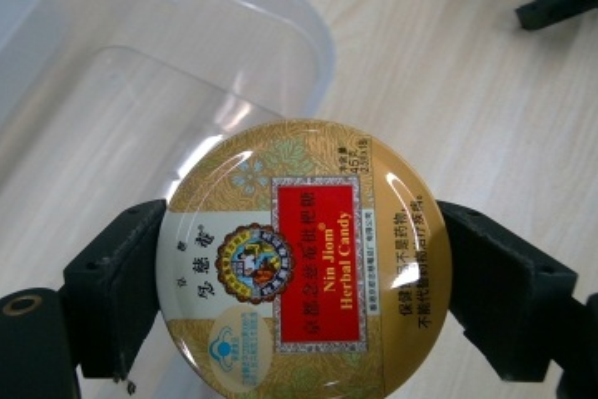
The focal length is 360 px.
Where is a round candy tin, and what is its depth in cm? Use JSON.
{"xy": [303, 261], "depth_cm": 8.0}
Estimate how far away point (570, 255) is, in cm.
23.0
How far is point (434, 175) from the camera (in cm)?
24.4
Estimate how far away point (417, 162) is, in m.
0.25
